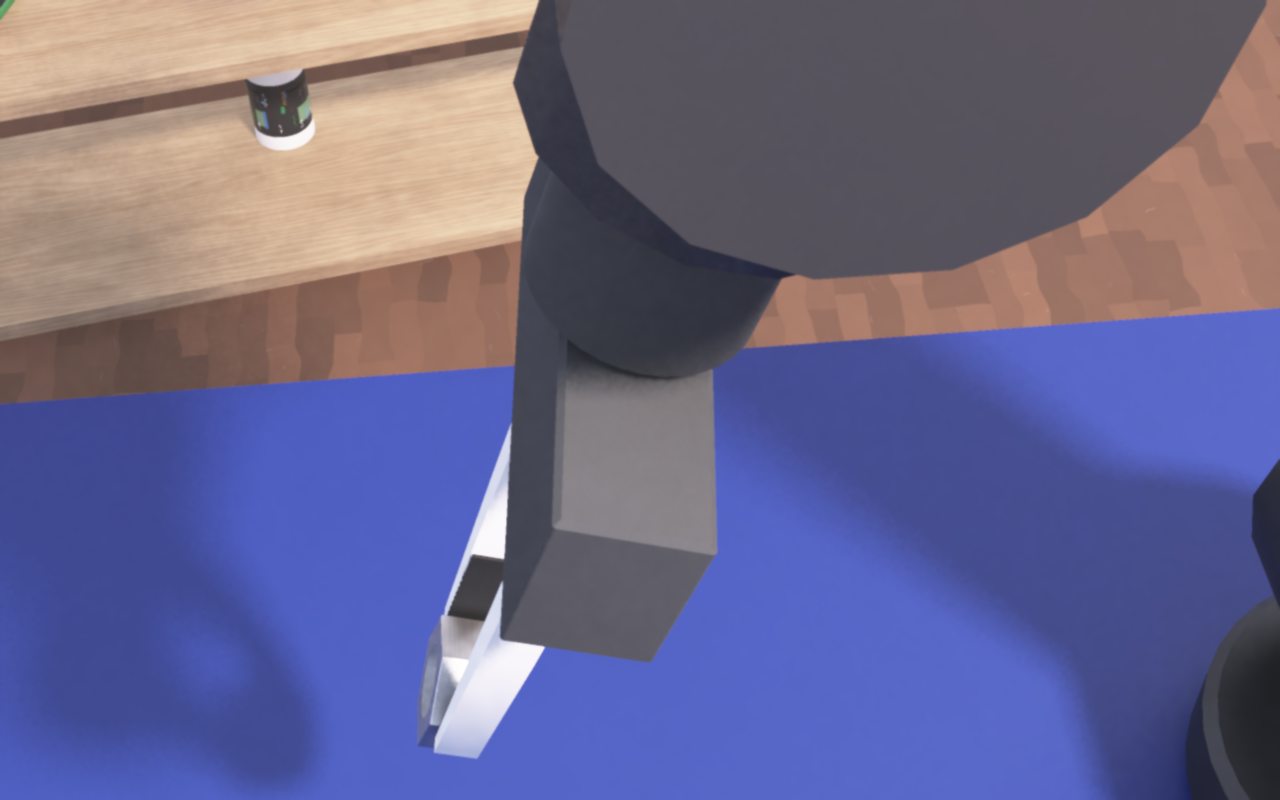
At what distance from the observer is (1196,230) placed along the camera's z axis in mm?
1709

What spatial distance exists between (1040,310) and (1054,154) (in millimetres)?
1379

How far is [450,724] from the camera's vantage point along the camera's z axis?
0.503 metres

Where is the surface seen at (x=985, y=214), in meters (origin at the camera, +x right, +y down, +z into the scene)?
(0.055, -0.029, 0.303)

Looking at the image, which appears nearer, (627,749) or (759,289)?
(759,289)

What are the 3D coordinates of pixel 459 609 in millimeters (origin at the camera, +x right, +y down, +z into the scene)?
(-50, 58, 536)

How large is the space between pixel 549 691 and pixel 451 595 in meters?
0.138

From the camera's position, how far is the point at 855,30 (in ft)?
0.897

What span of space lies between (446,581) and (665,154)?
43.0 centimetres

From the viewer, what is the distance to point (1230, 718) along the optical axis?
61.6 centimetres

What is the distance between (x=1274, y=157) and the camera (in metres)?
1.772

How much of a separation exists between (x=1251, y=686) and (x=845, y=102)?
404 mm

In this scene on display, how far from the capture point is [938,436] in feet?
2.433

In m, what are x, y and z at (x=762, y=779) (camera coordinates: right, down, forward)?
(0.041, 0.127, 0.643)

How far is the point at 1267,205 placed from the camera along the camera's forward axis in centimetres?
172.9

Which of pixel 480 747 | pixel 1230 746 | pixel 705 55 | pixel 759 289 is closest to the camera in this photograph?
pixel 705 55

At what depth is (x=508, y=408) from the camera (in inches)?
29.64

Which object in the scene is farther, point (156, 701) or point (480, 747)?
point (156, 701)

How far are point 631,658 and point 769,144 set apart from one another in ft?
0.479

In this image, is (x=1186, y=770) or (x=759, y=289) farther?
(x=1186, y=770)

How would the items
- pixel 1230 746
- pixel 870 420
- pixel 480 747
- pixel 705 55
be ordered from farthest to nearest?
pixel 870 420
pixel 1230 746
pixel 480 747
pixel 705 55

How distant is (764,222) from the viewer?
30.0 cm

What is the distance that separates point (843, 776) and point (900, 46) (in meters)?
0.409
